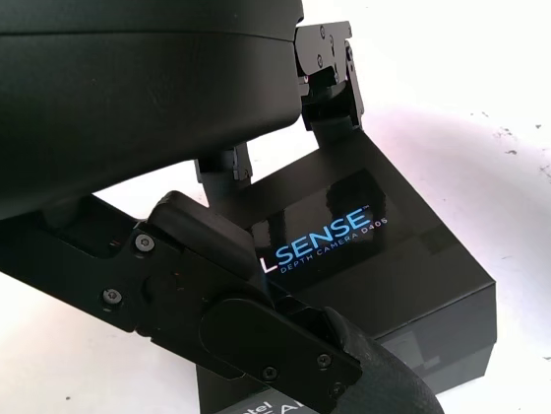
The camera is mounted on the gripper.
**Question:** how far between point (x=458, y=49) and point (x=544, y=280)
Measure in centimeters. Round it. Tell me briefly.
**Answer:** The distance is about 19 cm.

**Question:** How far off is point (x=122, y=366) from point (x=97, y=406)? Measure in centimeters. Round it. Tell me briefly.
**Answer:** Somewhere around 2 cm.

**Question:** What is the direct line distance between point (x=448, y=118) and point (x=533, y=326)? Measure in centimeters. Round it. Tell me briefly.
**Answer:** roughly 14 cm

